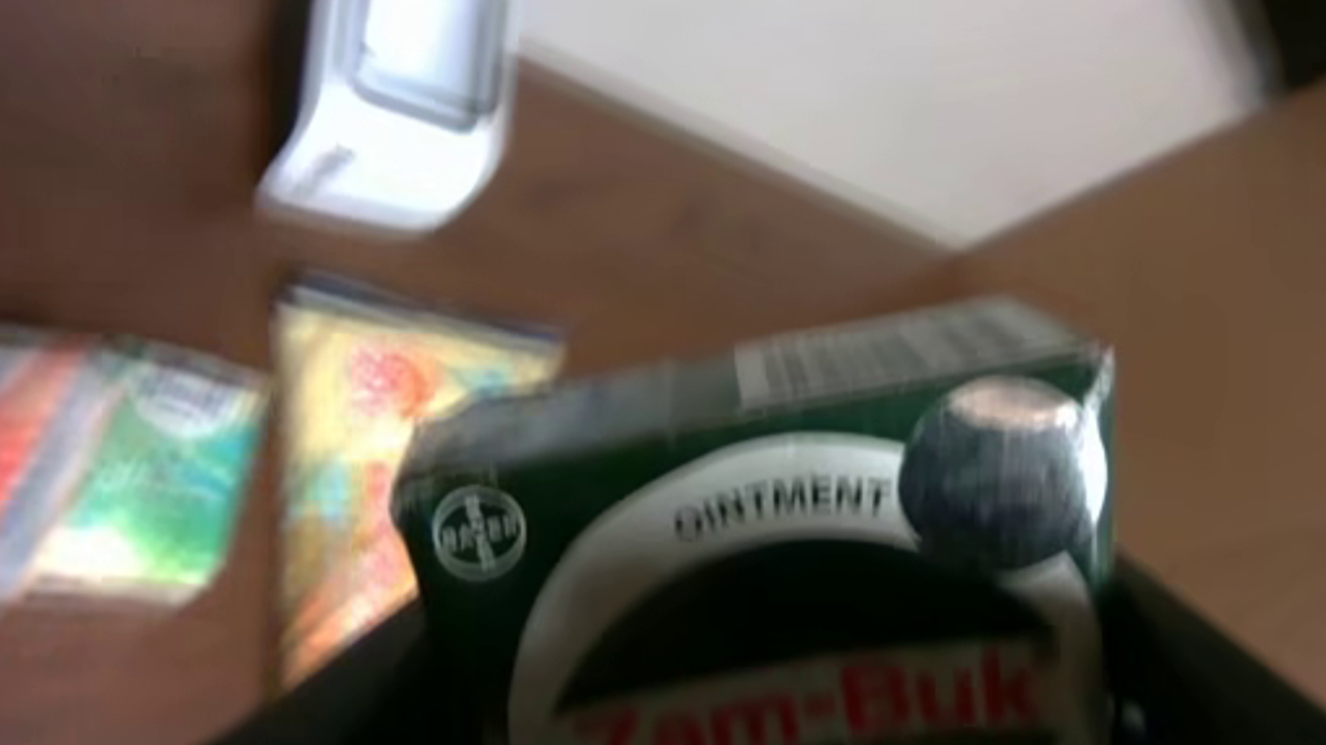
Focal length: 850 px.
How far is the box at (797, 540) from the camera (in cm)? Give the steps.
Physical size ~ 5.7 cm
Edge pixels: (411, 549), (1111, 533)
Size in the image = sqrt((1111 - 411)**2 + (549 - 533)**2) = 700 px
Distance from the camera = focal length * physical size / size in the image = 850 * 5.7 / 700 = 6.9 cm
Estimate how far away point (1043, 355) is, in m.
0.067
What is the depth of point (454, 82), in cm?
39.5
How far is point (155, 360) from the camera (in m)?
0.291
